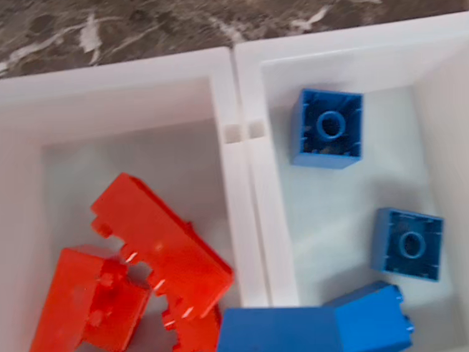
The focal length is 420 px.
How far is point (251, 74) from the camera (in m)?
0.174
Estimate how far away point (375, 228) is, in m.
0.241
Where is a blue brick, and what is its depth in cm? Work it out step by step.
Pixel: (408, 234)
Opposite edges: (374, 237), (441, 249)
Span in the image = sqrt((441 - 374)^2 + (249 - 237)^2) = 68 px
Actual span ≈ 3.8 cm
Distance from the camera = focal length * actual span / span in the image = 420 * 3.8 / 68 = 23.5 cm
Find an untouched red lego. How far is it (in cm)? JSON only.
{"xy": [191, 337], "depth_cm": 19.8}
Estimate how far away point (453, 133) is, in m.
0.220
